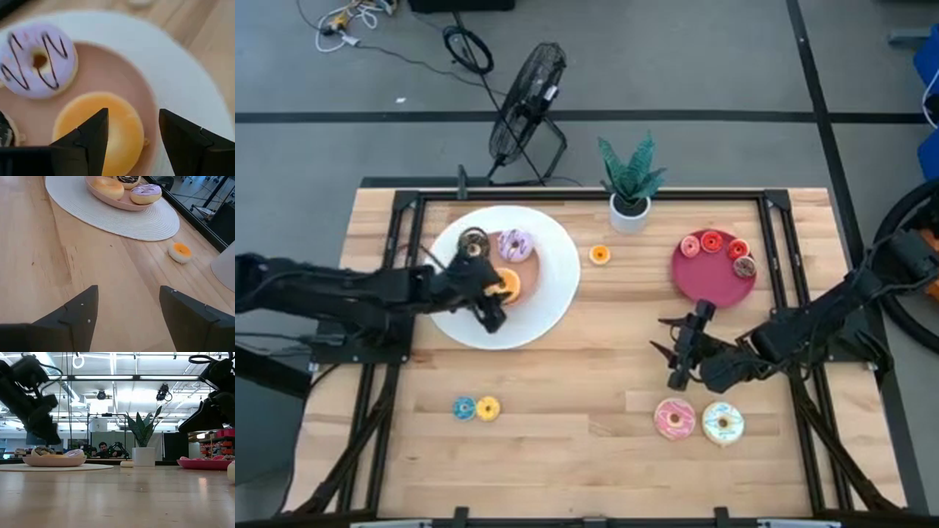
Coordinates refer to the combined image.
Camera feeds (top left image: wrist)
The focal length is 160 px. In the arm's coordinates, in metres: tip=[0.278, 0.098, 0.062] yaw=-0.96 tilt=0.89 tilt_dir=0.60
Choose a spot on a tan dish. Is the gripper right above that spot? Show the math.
Tan dish: at (109, 73)
Where the gripper would land: (131, 132)
Error right in the image ≈ -0.023 m
Error up in the image ≈ 0.076 m
Image right, in the arm's axes = (cos(yaw), sin(yaw)) = (cos(-0.96), sin(-0.96)) = (0.574, -0.819)
Image up, in the arm's axes = (-sin(yaw), cos(yaw)) = (0.819, 0.574)
Move = error right · image right + error up · image up = -0.023 · (0.574, -0.819) + 0.076 · (0.819, 0.574) = (0.049, 0.062) m
Target = tip + move = (0.278, 0.098) + (0.049, 0.062) = (0.327, 0.160) m
Distance to move = √(0.049² + 0.062²) = 0.079 m
Lined up (within 0.02 m)? 0.079 ≥ 0.02, so no
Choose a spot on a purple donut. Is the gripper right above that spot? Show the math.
Purple donut: at (37, 57)
Where the gripper would land: (131, 132)
Error right in the image ≈ -0.102 m
Error up in the image ≈ 0.080 m
Image right, in the arm's axes = (cos(yaw), sin(yaw)) = (cos(-0.96), sin(-0.96)) = (0.574, -0.819)
Image up, in the arm's axes = (-sin(yaw), cos(yaw)) = (0.819, 0.574)
Move = error right · image right + error up · image up = -0.102 · (0.574, -0.819) + 0.080 · (0.819, 0.574) = (0.007, 0.129) m
Target = tip + move = (0.278, 0.098) + (0.007, 0.129) = (0.285, 0.227) m
Distance to move = √(0.007² + 0.129²) = 0.129 m
Lined up (within 0.02 m)? 0.129 ≥ 0.02, so no
